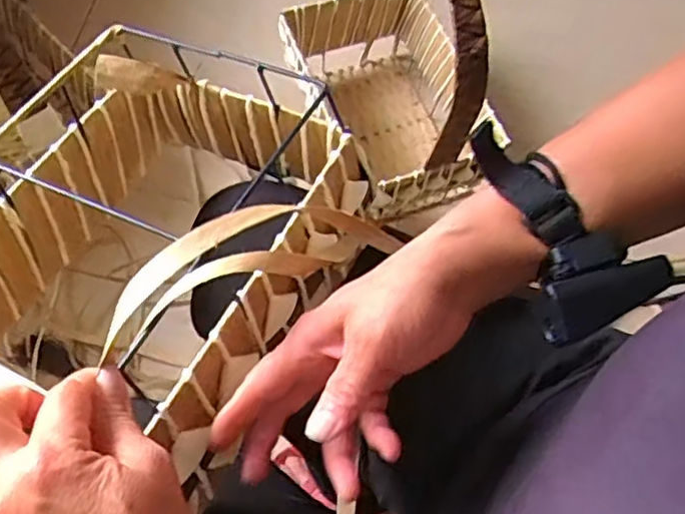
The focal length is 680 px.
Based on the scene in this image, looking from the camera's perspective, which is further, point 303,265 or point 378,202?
point 378,202

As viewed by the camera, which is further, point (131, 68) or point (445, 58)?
point (445, 58)

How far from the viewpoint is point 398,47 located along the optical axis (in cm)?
120.8

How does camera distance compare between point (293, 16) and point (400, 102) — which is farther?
point (400, 102)

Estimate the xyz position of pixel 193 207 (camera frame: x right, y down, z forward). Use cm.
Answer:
(-23.8, -7.9, 107.6)

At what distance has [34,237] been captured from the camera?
512mm

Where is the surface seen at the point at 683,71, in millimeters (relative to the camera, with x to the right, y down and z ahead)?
(178, -97, 361)

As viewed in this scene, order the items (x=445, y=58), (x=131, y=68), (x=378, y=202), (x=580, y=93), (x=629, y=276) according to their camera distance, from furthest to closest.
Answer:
(x=580, y=93) > (x=445, y=58) > (x=378, y=202) > (x=131, y=68) > (x=629, y=276)

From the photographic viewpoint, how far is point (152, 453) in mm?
292

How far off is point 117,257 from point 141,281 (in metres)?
0.721

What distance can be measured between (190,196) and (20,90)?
33.1 cm

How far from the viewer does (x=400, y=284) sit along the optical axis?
0.352 metres

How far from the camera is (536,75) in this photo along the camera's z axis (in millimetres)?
1375

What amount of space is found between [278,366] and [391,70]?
91.6cm

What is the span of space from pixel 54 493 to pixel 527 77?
50.75 inches

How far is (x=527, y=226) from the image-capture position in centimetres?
36.5

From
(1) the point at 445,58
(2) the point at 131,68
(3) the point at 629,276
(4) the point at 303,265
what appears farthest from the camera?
(1) the point at 445,58

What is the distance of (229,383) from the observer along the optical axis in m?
0.417

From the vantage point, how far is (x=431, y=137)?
3.778 feet

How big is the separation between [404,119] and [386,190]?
25.3 centimetres

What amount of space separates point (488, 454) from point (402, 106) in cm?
81.7

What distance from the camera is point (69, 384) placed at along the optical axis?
0.997 feet

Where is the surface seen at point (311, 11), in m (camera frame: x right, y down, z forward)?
(-0.048, -0.383, 1.047)
